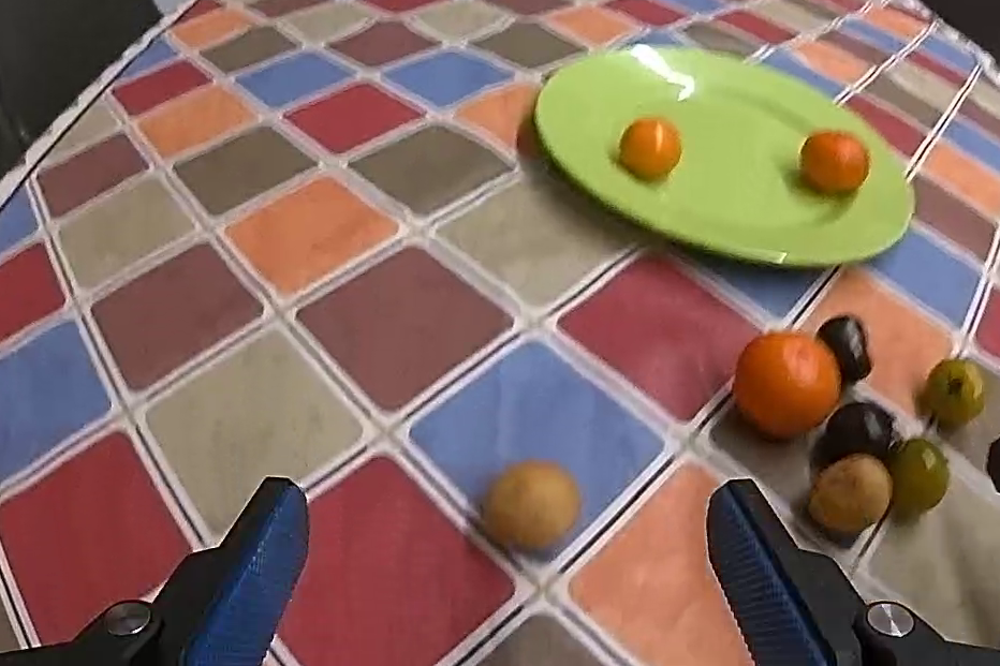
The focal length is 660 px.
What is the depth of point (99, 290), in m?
0.268
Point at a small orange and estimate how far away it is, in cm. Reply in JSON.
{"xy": [785, 388], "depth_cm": 21.2}
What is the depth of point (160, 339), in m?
0.250
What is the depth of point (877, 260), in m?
0.307
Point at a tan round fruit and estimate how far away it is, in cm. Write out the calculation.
Location: (529, 508)
Edges: (507, 545), (557, 465)
Size in pixels = √((557 − 507)² + (545 − 465)²) = 94 px
Real size ≈ 2.8 cm
Depth = focal length × real size ÷ size in pixels = 660 × 2.8 ÷ 94 = 19.7 cm
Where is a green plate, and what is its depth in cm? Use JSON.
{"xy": [738, 200], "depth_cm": 32.6}
